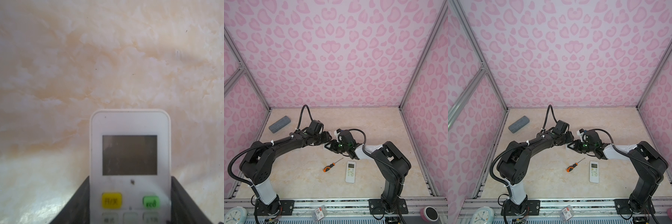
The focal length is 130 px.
Depth-wise, the remote seen at column 130, row 124 or point column 125, row 22: which comes first? Reply in plain English.
Of the remote seen at column 130, row 124 and point column 125, row 22, the lower depth value goes to the remote seen at column 130, row 124.

Estimate the camera's range to point column 86, row 95. Reply in plain English.
In camera coordinates, point column 86, row 95 has a depth of 153 mm.

Is distance camera to point column 196, row 84 smaller than 100 mm? Reply YES or NO.
NO

Does point column 38, row 213 lie farther from the camera than point column 170, row 103? Reply YES or NO.
NO

Estimate how far from the lens point column 94, row 38 is. Reply in plain English.
Measured from the camera, point column 94, row 38 is 156 mm away.

What's the distance to point column 69, row 34 from the camera position? Reply in plain English.
Looking through the camera, point column 69, row 34 is about 147 mm away.

For the log: distance between the remote seen at column 130, row 124 and point column 38, row 213? Reply in plain English.
The estimated distance from point column 38, row 213 to the remote seen at column 130, row 124 is 135 mm.

